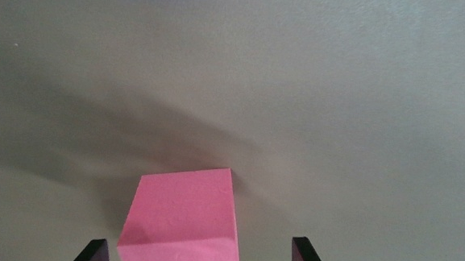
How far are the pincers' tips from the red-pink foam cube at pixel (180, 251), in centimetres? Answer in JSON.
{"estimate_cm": 2.1}
